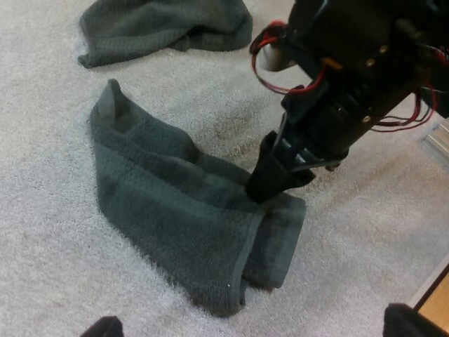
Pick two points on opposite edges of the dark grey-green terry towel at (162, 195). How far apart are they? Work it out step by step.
Physical size ≈ 20.0 cm
Edge pixels: (95, 152), (286, 274)
Size in pixels = √((286 − 95)² + (274 − 152)²) = 227 px
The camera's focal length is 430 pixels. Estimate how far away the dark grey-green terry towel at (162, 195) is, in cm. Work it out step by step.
Depth = focal length × physical size / size in pixels = 430 × 20.0 / 227 = 37.9 cm
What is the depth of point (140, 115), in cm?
41.7
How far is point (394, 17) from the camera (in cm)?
22.5
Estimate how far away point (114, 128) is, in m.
0.398
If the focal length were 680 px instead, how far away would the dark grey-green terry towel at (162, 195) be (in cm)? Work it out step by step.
Depth = focal length × physical size / size in pixels = 680 × 20.0 / 227 = 59.9 cm
